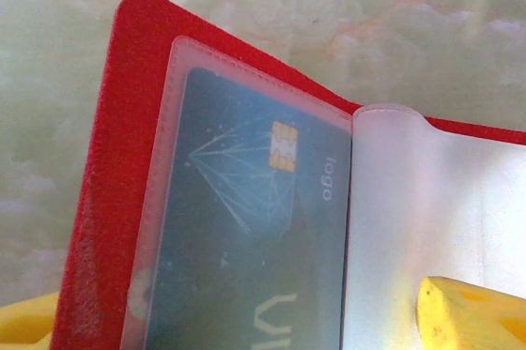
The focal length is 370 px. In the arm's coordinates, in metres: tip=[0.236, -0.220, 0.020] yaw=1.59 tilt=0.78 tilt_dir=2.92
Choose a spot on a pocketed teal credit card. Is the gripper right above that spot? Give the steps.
Pocketed teal credit card: pixel (248, 291)
Spot straight below the gripper: (280, 272)
Gap right in the image ≈ -0.011 m
Gap up in the image ≈ -0.002 m
Image right, in the arm's axes = (cos(yaw), sin(yaw)) = (cos(1.59), sin(1.59)) = (-0.019, 1.000)
Image up, in the arm's axes = (-sin(yaw), cos(yaw)) = (-1.000, -0.019)
Move = gap right × image right + gap up × image up = -0.011 × (-0.019, 1.000) + (-0.002) × (-1.000, -0.019) = (0.002, -0.011) m
Goal = tip + move = (0.236, -0.220) + (0.002, -0.011) = (0.238, -0.231) m
Distance to move = √(0.002² + (-0.011)²) = 0.011 m
Lined up (within 0.02 m)? 0.011 < 0.02, so yes
